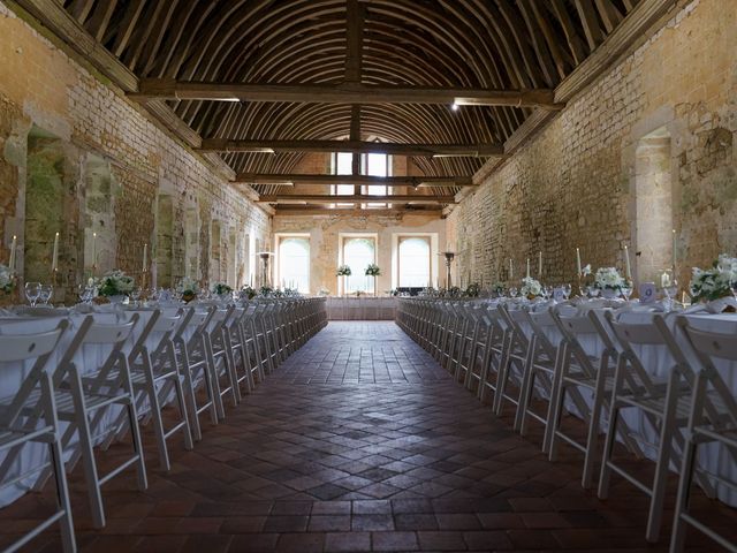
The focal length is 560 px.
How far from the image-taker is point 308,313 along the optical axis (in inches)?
383

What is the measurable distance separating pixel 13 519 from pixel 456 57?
11050mm

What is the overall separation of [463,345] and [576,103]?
4.70m

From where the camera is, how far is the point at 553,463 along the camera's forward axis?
273cm

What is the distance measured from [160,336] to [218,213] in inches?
389

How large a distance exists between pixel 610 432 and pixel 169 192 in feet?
29.4

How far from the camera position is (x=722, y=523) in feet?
6.49

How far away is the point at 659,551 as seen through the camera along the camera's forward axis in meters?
1.79

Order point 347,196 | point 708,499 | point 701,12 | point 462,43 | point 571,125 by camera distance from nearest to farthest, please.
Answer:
point 708,499 < point 701,12 < point 571,125 < point 462,43 < point 347,196

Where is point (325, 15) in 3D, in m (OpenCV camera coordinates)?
(-0.85, -5.13, 11.09)

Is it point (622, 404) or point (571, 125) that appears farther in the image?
point (571, 125)

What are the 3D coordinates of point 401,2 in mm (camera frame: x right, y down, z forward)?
(574, -4779, 9859)

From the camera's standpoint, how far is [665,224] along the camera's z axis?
6.45 meters

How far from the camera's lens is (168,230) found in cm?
998

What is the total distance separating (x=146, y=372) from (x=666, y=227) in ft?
19.4

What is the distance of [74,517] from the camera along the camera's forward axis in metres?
2.07

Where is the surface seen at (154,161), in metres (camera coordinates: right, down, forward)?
(-3.44, -1.85, 9.09)

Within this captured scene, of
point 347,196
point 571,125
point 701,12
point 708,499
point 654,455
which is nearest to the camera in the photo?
point 708,499

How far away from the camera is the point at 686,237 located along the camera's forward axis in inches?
211

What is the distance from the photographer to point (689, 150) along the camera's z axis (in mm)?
5324

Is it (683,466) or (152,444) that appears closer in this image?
(683,466)

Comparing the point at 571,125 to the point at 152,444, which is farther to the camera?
the point at 571,125

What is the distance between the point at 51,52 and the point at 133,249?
314cm
